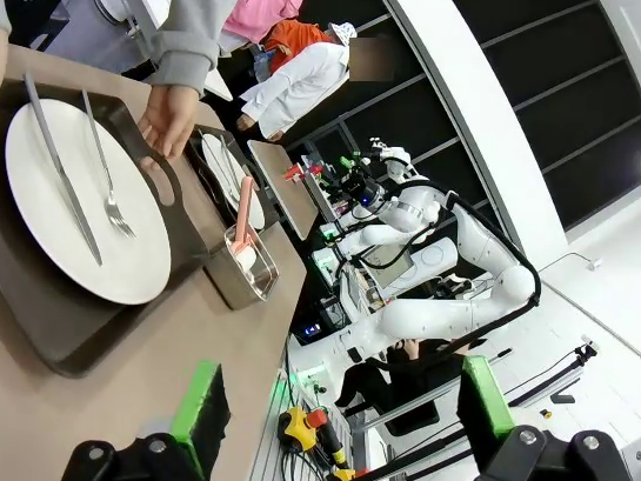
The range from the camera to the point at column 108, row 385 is 0.33 metres.
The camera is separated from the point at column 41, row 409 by 0.25 metres.
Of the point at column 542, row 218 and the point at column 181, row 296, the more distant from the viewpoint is the point at column 542, row 218.
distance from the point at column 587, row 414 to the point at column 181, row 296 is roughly 3.00 metres
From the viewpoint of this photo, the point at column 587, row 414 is 2.41 metres away.
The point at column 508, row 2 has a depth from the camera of 4.17 metres.
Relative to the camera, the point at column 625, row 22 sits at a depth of 3.65 metres.
